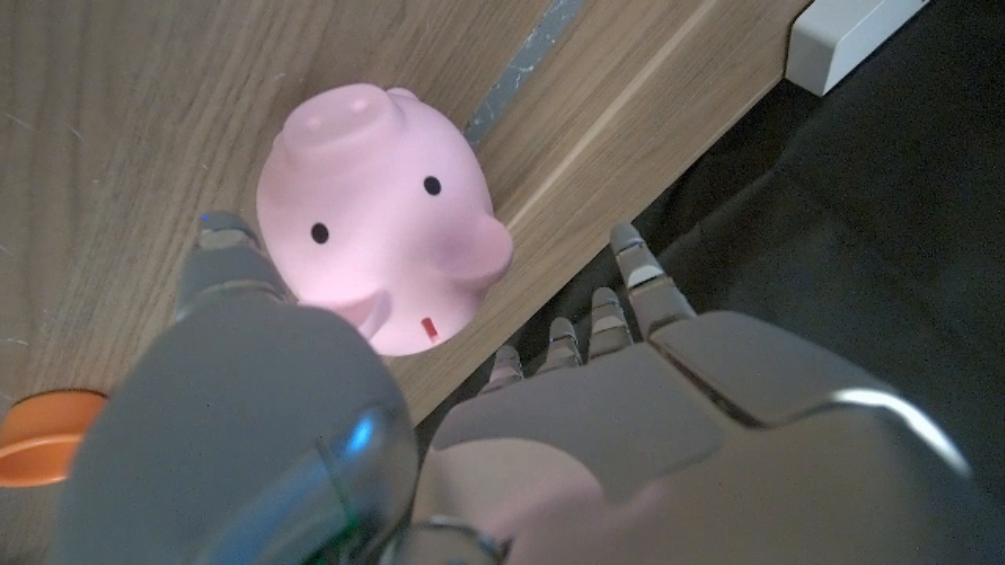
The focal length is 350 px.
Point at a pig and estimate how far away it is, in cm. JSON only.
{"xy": [374, 201], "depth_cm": 14.3}
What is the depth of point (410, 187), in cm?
14.7
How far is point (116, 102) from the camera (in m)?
0.16
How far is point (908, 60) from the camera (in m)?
0.31
